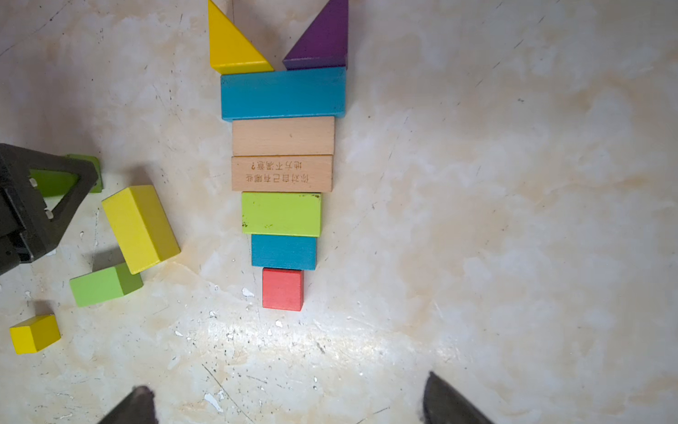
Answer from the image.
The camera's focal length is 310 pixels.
- Depth reading at the spot at pixel x=24, y=220? A rough figure will do.
- 158 mm from the camera.
- What's the camera depth reading for the spot at pixel x=358, y=223? A rough figure will do.
- It's roughly 236 mm from the lens.
- How far is the spot at pixel x=407, y=149 from where the picture was taken? A rough figure will do.
- About 230 mm.
- Please report the distance between the lens and the spot at pixel x=178, y=304. A rough figure will do.
- Roughly 250 mm.
- For this image, determine the depth of the spot at pixel x=578, y=171. A rough figure will do.
- It's 227 mm away.
- Measure how far the spot at pixel x=578, y=171 and the spot at pixel x=477, y=71 are from each other. A rough figure will do.
- Approximately 89 mm.
- Say whether the spot at pixel x=436, y=192 is located less than 340 mm from the camera that shot this. Yes or no?
- yes
- What is the true 3D distance from the spot at pixel x=24, y=220 to the spot at pixel x=407, y=149? A rough figure will do.
- Somewhere around 251 mm.
